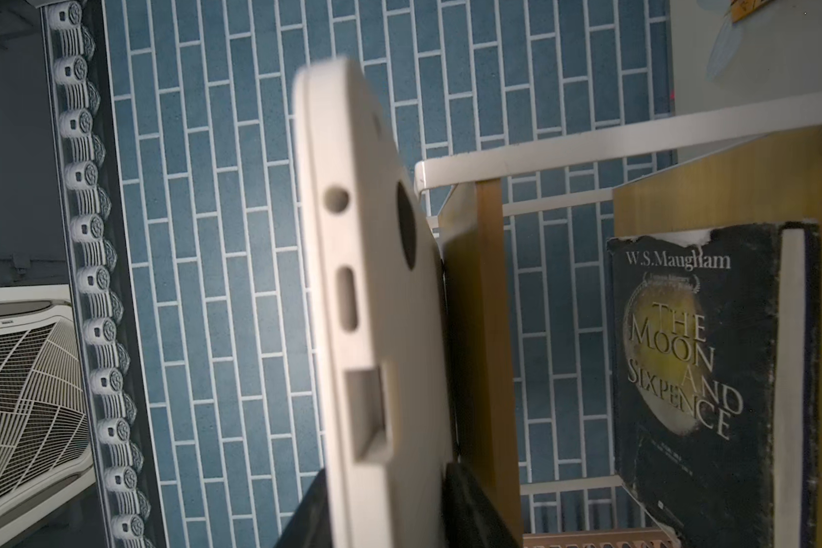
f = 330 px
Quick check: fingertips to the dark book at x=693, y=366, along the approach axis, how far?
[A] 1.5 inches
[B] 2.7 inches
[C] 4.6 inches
C
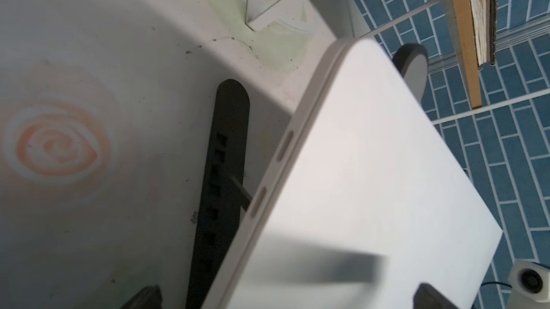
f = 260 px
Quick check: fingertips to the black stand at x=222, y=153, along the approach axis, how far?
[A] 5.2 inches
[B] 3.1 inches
B
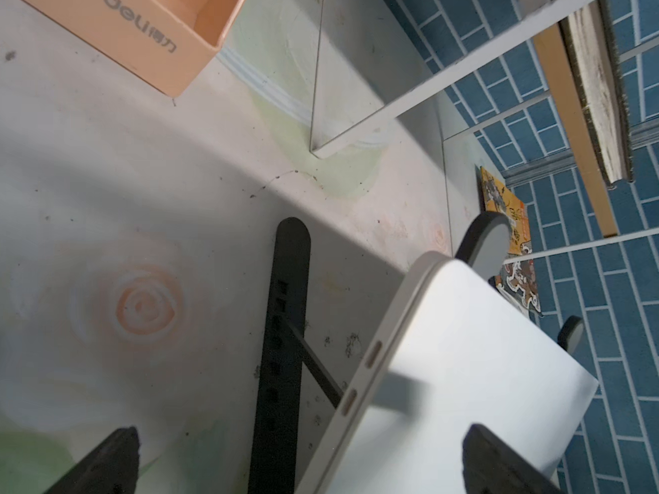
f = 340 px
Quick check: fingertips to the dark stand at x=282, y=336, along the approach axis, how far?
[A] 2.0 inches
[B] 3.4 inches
B
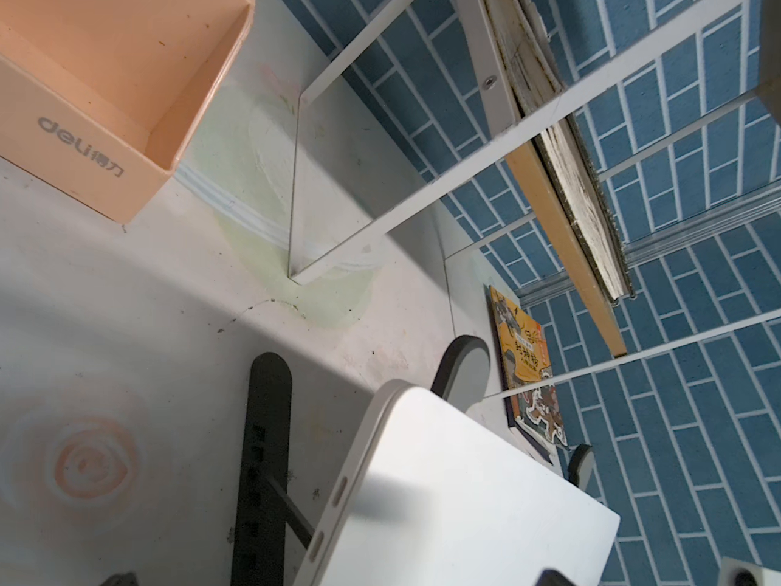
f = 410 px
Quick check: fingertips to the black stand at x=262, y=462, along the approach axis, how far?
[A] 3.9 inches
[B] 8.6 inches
A
